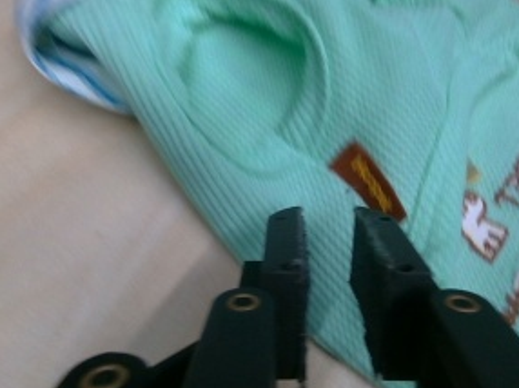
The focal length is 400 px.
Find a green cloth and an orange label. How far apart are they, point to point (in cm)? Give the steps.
Green cloth: at (454, 107), depth ≈ 14.3 cm
Orange label: at (369, 180), depth ≈ 11.8 cm
Difference across the image ≈ 4.6 cm
Depth difference = 14.3 - 11.8 = 2.5 cm
Distance = √(difference across the image² + depth difference²) = √(4.6² + 2.5²) = 5.2 cm
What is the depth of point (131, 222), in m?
0.124
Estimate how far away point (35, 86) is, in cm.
13.5
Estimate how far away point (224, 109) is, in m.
0.124
